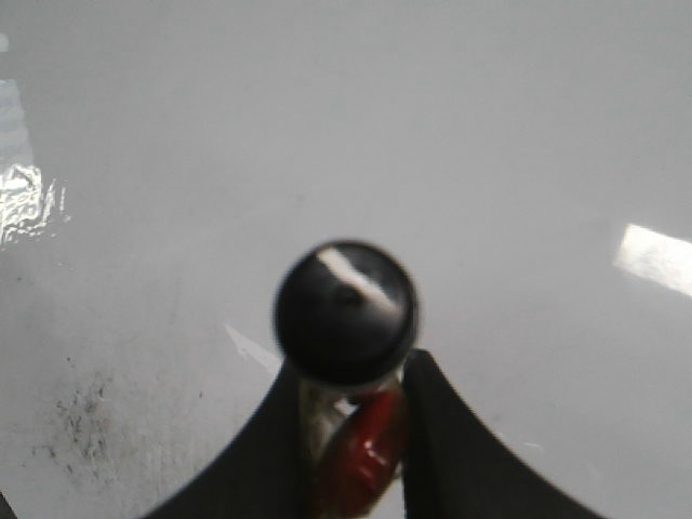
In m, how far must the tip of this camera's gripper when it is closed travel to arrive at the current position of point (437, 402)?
0.032

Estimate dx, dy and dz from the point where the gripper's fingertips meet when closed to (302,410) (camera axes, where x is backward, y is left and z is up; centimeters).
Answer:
(2.8, 0.9, 0.5)

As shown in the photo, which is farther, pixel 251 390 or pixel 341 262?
pixel 251 390

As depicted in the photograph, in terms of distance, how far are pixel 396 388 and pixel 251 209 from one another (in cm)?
26.0

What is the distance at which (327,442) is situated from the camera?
0.304 feet

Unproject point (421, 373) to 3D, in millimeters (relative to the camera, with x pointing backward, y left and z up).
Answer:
(-100, -13, -24)

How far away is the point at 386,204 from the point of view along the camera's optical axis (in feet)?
1.002

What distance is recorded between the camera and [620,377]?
233mm

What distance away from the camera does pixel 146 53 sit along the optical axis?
17.20 inches

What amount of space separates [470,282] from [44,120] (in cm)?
39.1

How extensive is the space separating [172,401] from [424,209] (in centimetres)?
18.2

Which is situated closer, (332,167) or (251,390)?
(251,390)

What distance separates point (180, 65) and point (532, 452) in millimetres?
363

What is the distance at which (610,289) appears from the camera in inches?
9.75

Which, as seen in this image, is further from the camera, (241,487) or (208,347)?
(208,347)

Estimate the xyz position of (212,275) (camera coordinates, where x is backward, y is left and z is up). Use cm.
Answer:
(-33.1, 8.6, -1.7)

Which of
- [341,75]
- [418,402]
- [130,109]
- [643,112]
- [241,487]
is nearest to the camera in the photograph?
[241,487]

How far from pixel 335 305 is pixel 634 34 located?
0.925ft

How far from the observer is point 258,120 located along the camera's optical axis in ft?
1.197

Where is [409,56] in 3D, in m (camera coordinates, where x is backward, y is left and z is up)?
(-0.339, -0.038, 0.122)

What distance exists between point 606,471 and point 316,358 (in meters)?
0.186

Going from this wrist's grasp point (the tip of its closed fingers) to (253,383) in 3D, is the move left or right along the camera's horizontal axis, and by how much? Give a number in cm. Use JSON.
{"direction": "left", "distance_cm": 5.4}

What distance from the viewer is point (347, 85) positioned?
0.348m

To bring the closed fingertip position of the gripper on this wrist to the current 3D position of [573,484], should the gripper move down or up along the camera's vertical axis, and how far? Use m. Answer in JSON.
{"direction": "down", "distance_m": 0.068}

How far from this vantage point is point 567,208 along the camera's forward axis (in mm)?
268

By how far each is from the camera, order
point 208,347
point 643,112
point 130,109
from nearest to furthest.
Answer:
point 643,112 < point 208,347 < point 130,109

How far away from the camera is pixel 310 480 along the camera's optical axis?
95 mm
